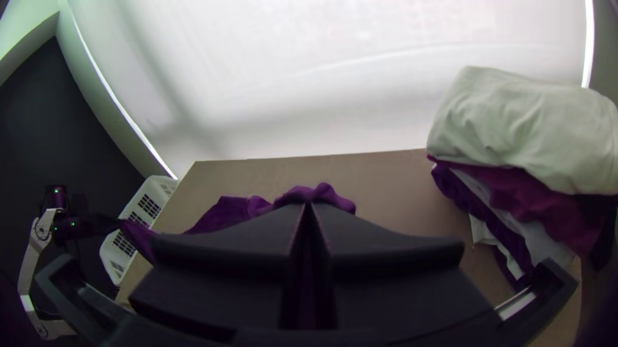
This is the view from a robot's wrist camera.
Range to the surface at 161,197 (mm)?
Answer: 1002
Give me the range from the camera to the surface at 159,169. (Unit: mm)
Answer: 1154
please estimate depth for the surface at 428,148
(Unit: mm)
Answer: 299
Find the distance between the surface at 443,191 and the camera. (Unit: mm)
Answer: 329
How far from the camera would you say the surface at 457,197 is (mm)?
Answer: 305
